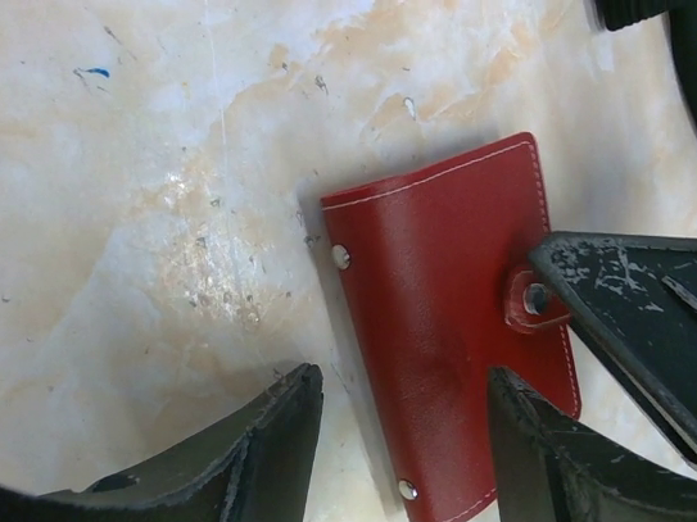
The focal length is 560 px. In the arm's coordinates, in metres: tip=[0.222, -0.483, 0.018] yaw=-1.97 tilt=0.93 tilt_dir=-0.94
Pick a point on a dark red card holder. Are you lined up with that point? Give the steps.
Dark red card holder: at (434, 230)
Spot straight below the gripper: (387, 375)
Error right in the picture ≈ 0.011 m
Error up in the picture ≈ 0.041 m
Picture right, in the arm's axes = (cos(yaw), sin(yaw)) = (cos(-1.97), sin(-1.97)) = (-0.389, -0.921)
Picture up, in the arm's axes = (-sin(yaw), cos(yaw)) = (0.921, -0.389)
Move = error right × picture right + error up × picture up = 0.011 × (-0.389, -0.921) + 0.041 × (0.921, -0.389) = (0.033, -0.026) m
Goal = tip + move = (0.222, -0.483) + (0.033, -0.026) = (0.255, -0.509) m
Length of the move = √(0.033² + (-0.026)²) = 0.042 m
Lined up (within 0.02 m)? 0.042 ≥ 0.02, so no
